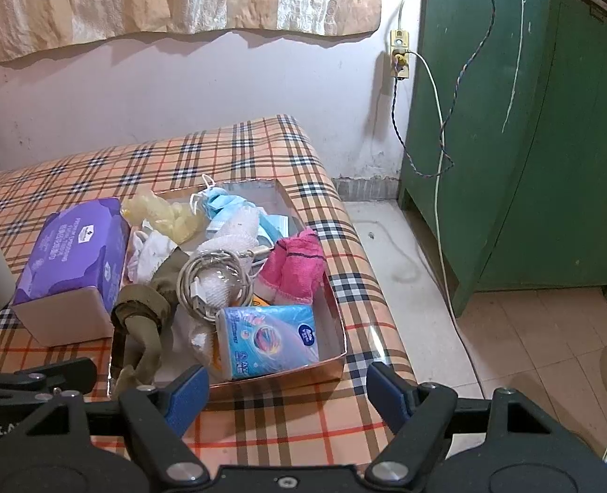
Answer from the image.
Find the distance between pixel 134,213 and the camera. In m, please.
0.360 m

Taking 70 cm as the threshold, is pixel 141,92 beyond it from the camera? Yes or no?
yes

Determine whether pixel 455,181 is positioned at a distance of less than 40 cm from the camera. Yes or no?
no

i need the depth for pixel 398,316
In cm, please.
90.4 cm

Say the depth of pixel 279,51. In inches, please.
38.2 in

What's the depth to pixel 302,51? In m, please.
0.979 m

